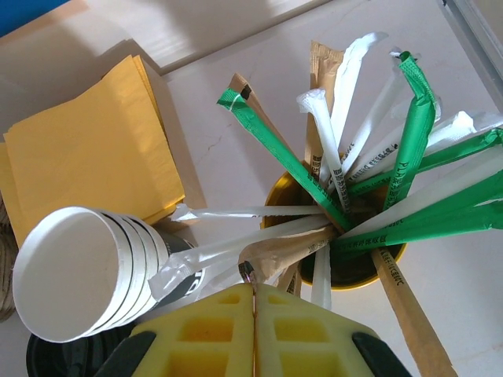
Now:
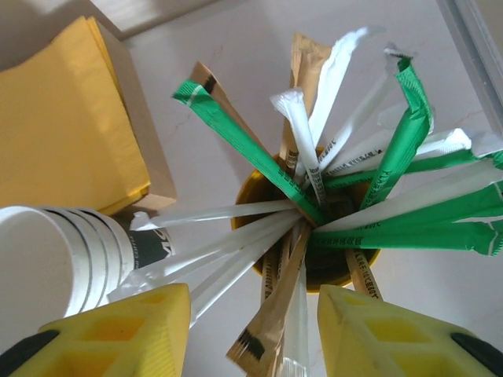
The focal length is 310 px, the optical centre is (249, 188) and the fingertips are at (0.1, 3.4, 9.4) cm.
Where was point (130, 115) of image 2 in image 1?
[168, 137]
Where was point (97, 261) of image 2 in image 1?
[138, 259]
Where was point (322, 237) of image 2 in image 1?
[348, 241]
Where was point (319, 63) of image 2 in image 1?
[334, 67]
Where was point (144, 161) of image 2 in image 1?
[179, 176]
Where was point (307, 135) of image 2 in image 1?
[330, 133]
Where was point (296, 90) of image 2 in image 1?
[319, 89]
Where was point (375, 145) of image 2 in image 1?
[391, 141]
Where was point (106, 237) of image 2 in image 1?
[146, 239]
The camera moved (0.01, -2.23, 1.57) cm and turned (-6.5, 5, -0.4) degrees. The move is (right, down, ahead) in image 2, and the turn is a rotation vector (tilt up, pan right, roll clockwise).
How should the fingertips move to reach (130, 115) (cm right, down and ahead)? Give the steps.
In image 1: (168, 137)
Lens distortion: small
Corrected for the turn = (168, 137) rotated by (6.5, -5, 0.4) degrees = (136, 97)
Parallax in y = 97 - 115 = -18 px
Pixels from centre = 97 - 188 = -91 px
Depth = (focal length × move down - pixels from centre × move ahead) / parallax = (310 × (-2.23) - (-91) × 1.57) / (-18) = (-691.3 - (-142.87)) / (-18) = -548.43 / (-18) = 30.5 cm
Right of the camera = (x - centre x) × depth / focal length = (130 - 249) × 30.5 / 310 = -11.7 cm
Down from the camera = (y - centre y) × depth / focal length = (115 - 188) × 30.5 / 310 = -7.2 cm
From the fingertips = (right, down, depth) - fingertips = (-11.7, -7.2, 30.5) - (0.1, 3.4, 9.4) = (-11.8, -10.6, 21.1) cm
Between the fingers? no
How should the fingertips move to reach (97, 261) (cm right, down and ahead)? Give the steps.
In image 1: (138, 259)
Lens distortion: small
Corrected for the turn = (138, 259) rotated by (6.5, -5, 0.4) degrees = (109, 224)
Parallax in y = 224 - 261 = -37 px
Pixels from centre = 224 - 188 = 36 px
Depth = (focal length × move down - pixels from centre × move ahead) / parallax = (310 × (-2.23) - 36 × 1.57) / (-37) = (-691.3 - 56.52) / (-37) = -747.82 / (-37) = 20.2 cm
Right of the camera = (x - centre x) × depth / focal length = (97 - 249) × 20.2 / 310 = -9.9 cm
Down from the camera = (y - centre y) × depth / focal length = (261 - 188) × 20.2 / 310 = 4.8 cm
From the fingertips = (right, down, depth) - fingertips = (-9.9, 4.8, 20.2) - (0.1, 3.4, 9.4) = (-10.0, 1.4, 10.8) cm
Between the fingers? no
